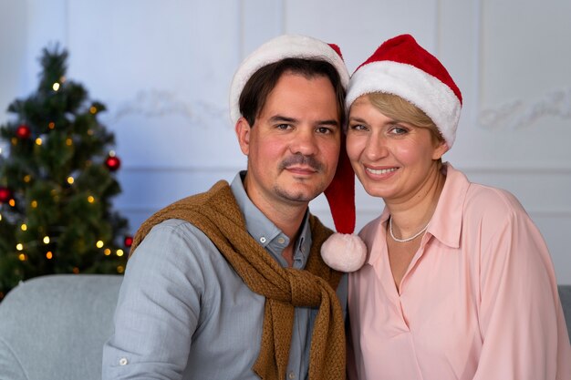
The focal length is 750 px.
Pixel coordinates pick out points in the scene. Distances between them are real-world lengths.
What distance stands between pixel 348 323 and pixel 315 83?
695mm

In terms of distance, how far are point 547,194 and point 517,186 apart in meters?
0.15

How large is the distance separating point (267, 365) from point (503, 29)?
2.46 metres

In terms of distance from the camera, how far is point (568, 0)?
11.9 ft

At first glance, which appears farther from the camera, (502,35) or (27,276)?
(502,35)

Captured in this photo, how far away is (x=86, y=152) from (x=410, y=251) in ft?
5.79

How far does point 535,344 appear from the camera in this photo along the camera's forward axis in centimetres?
160

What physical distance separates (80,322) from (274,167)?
739mm

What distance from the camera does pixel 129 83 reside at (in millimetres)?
4008

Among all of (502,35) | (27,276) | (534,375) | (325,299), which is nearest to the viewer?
(534,375)

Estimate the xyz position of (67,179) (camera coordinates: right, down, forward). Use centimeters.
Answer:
(-93, -5, 317)

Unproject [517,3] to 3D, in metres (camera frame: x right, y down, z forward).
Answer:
(1.14, -0.92, 3.66)

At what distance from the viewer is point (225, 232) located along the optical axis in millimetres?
1888

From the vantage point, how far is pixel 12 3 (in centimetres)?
412

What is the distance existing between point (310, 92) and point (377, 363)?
2.38ft

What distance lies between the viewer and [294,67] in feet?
6.58

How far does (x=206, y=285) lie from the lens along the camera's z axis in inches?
70.7

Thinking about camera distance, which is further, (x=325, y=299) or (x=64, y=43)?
(x=64, y=43)

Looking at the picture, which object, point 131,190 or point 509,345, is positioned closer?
point 509,345

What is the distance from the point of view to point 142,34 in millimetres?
3979

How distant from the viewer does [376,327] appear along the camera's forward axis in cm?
194

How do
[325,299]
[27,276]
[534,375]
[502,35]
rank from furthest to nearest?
[502,35] > [27,276] > [325,299] > [534,375]

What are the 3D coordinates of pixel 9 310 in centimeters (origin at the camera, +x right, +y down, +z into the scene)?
(-80, 35, 216)
